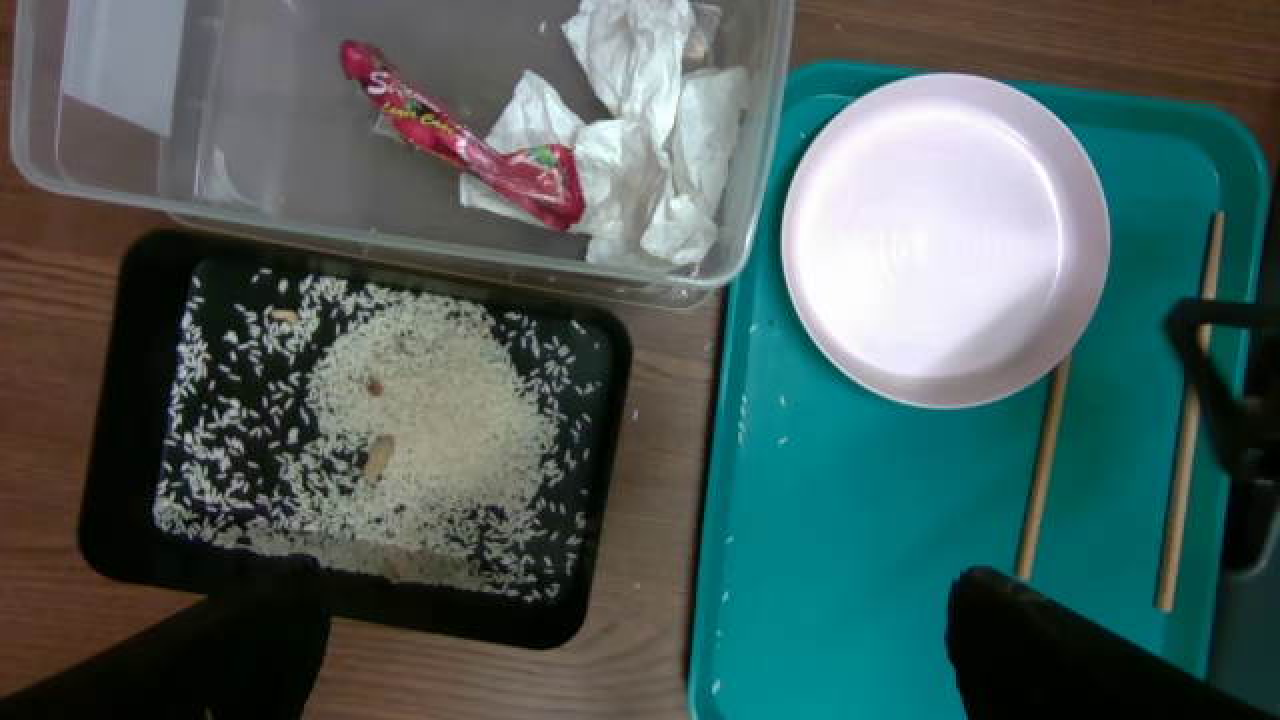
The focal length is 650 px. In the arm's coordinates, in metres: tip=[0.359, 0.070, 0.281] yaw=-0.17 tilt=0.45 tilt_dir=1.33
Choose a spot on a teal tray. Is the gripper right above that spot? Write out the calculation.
Teal tray: pixel (861, 509)
Where the gripper would land: (623, 416)
Gap right in the image ≈ 0.142 m
Gap up in the image ≈ -0.054 m
Image right, in the arm's axes = (cos(yaw), sin(yaw)) = (cos(-0.17), sin(-0.17)) = (0.986, -0.169)
Image up, in the arm's axes = (-sin(yaw), cos(yaw)) = (0.169, 0.986)
Move = gap right · image right + gap up · image up = 0.142 · (0.986, -0.169) + (-0.054) · (0.169, 0.986) = (0.131, -0.077) m
New position = tip + move = (0.359, 0.070) + (0.131, -0.077) = (0.490, -0.007) m
Length of the move = √(0.131² + (-0.077)²) = 0.152 m
Lined up (within 0.02 m)? 0.152 ≥ 0.02, so no
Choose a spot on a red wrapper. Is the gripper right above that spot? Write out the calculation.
Red wrapper: pixel (531, 173)
Where the gripper would land: (623, 416)
Gap right in the image ≈ -0.050 m
Gap up in the image ≈ 0.131 m
Image right, in the arm's axes = (cos(yaw), sin(yaw)) = (cos(-0.17), sin(-0.17)) = (0.986, -0.169)
Image up, in the arm's axes = (-sin(yaw), cos(yaw)) = (0.169, 0.986)
Move = gap right · image right + gap up · image up = -0.050 · (0.986, -0.169) + 0.131 · (0.169, 0.986) = (-0.027, 0.138) m
New position = tip + move = (0.359, 0.070) + (-0.027, 0.138) = (0.332, 0.208) m
Length of the move = √((-0.027)² + 0.138²) = 0.141 m
Lined up (within 0.02 m)? 0.141 ≥ 0.02, so no
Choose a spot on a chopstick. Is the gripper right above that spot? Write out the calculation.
Chopstick: pixel (1175, 521)
Where the gripper would land: (623, 416)
Gap right in the image ≈ 0.333 m
Gap up in the image ≈ -0.060 m
Image right, in the arm's axes = (cos(yaw), sin(yaw)) = (cos(-0.17), sin(-0.17)) = (0.986, -0.169)
Image up, in the arm's axes = (-sin(yaw), cos(yaw)) = (0.169, 0.986)
Move = gap right · image right + gap up · image up = 0.333 · (0.986, -0.169) + (-0.060) · (0.169, 0.986) = (0.318, -0.115) m
New position = tip + move = (0.359, 0.070) + (0.318, -0.115) = (0.677, -0.045) m
Length of the move = √(0.318² + (-0.115)²) = 0.338 m
Lined up (within 0.02 m)? 0.338 ≥ 0.02, so no
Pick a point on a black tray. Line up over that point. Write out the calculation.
Black tray: pixel (135, 553)
Where the gripper would land: (623, 416)
Gap right in the image ≈ -0.280 m
Gap up in the image ≈ -0.082 m
Image right, in the arm's axes = (cos(yaw), sin(yaw)) = (cos(-0.17), sin(-0.17)) = (0.986, -0.169)
Image up, in the arm's axes = (-sin(yaw), cos(yaw)) = (0.169, 0.986)
Move = gap right · image right + gap up · image up = -0.280 · (0.986, -0.169) + (-0.082) · (0.169, 0.986) = (-0.290, -0.034) m
New position = tip + move = (0.359, 0.070) + (-0.290, -0.034) = (0.069, 0.036) m
Length of the move = √((-0.290)² + (-0.034)²) = 0.292 m
Already lined up (within 0.02 m)? 0.292 ≥ 0.02, so no
